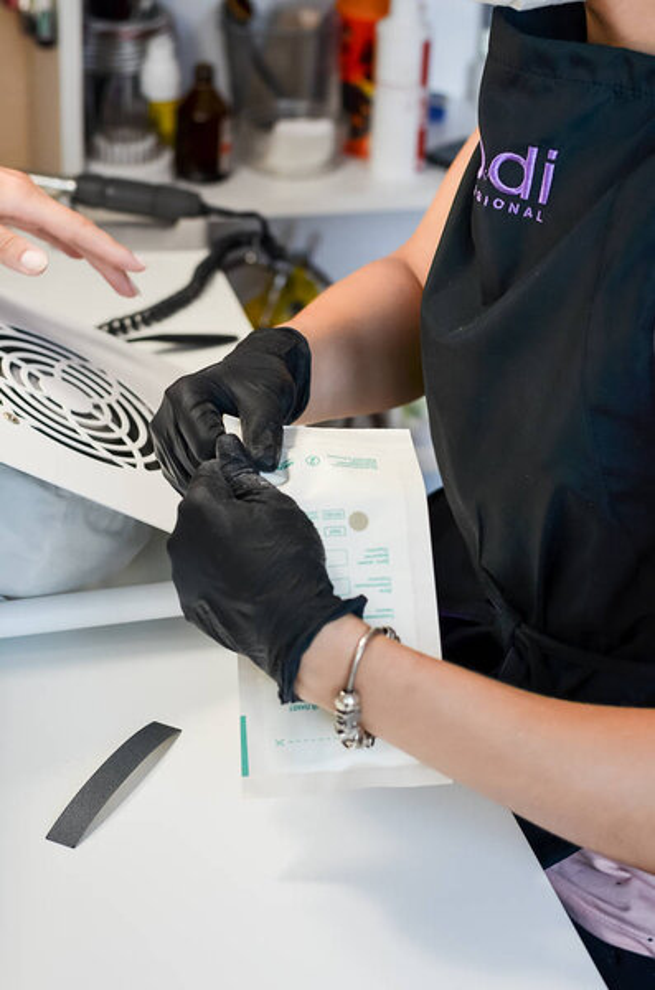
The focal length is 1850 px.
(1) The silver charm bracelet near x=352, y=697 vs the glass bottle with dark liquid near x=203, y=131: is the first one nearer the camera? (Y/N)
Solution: Y
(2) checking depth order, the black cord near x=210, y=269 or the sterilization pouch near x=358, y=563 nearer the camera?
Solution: sterilization pouch
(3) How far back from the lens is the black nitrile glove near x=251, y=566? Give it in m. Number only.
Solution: 1.13
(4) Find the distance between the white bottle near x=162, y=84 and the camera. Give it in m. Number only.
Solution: 1.97
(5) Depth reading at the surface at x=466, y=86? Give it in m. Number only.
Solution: 2.28
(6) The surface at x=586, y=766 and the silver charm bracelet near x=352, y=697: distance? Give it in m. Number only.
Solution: 0.15
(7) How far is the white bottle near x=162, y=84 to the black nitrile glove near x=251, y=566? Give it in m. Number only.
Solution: 0.98
